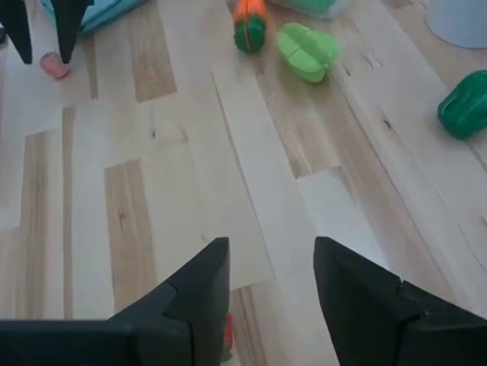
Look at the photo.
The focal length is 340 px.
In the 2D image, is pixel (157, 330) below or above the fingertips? Below.
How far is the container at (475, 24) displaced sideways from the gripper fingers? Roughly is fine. 22 cm to the right.
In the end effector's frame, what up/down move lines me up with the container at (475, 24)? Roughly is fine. 9 cm up.
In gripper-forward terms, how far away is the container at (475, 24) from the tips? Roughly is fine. 27 cm.
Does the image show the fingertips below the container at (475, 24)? Yes.
